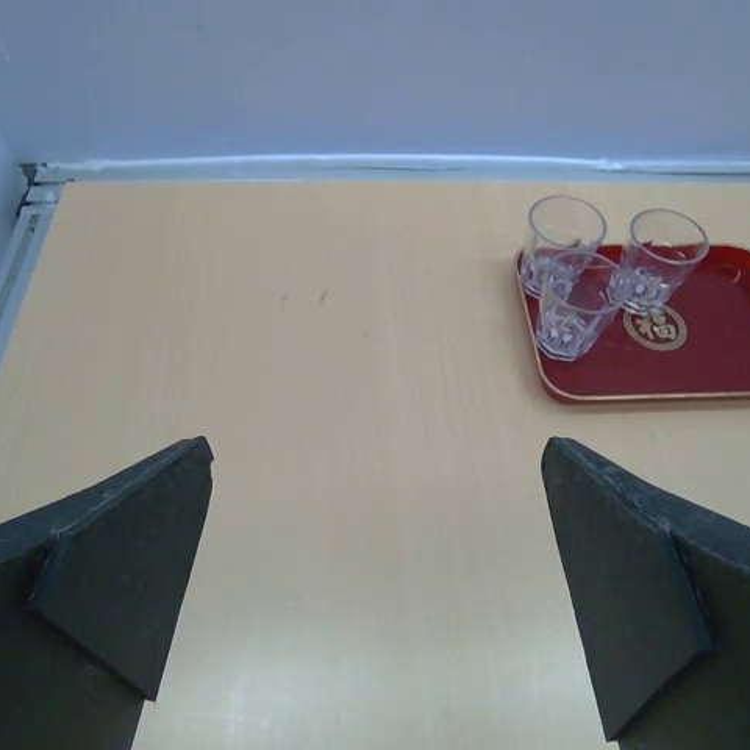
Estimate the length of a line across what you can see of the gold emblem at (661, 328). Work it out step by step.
Real size ≈ 5.5 cm
Endpoints: (625, 328), (686, 328)
Size in the image = 686 − 625 = 61 px
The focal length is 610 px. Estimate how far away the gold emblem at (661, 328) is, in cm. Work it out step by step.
Distance from the camera = focal length × real size / size in the image = 610 × 5.5 / 61 = 55.0 cm
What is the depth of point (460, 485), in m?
0.436
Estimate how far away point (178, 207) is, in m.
0.581
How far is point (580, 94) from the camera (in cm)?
60.6
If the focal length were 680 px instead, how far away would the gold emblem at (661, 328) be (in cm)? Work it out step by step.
Distance from the camera = focal length × real size / size in the image = 680 × 5.5 / 61 = 61.3 cm
